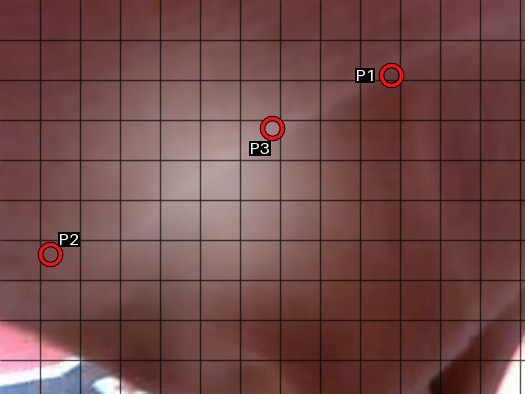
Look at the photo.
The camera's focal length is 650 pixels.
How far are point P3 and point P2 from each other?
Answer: about 4.9 cm
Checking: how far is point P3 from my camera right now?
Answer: about 12.2 cm
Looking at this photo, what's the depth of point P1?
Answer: about 12.3 cm
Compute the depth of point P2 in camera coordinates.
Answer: about 13.6 cm
